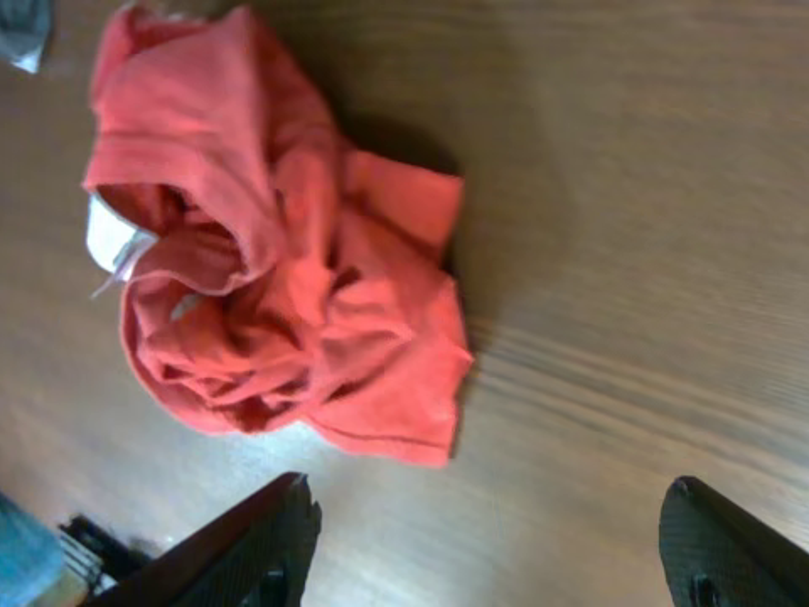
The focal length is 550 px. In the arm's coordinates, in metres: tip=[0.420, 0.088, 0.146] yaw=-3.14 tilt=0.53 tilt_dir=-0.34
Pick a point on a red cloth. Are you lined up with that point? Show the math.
Red cloth: pixel (299, 225)
Spot straight below the gripper: (670, 304)
Gap right in the image ≈ -0.142 m
Gap up in the image ≈ 0.030 m
Image right, in the arm's axes = (cos(yaw), sin(yaw)) = (cos(-3.14), sin(-3.14)) = (-1.000, -0.002)
Image up, in the arm's axes = (-sin(yaw), cos(yaw)) = (0.002, -1.000)
Move = gap right × image right + gap up × image up = -0.142 × (-1.000, -0.002) + 0.030 × (0.002, -1.000) = (0.142, -0.030) m
New position = tip + move = (0.420, 0.088) + (0.142, -0.030) = (0.562, 0.058) m
Distance to move = √(0.142² + (-0.030)²) = 0.145 m
Lined up (within 0.02 m)? 0.145 ≥ 0.02, so no
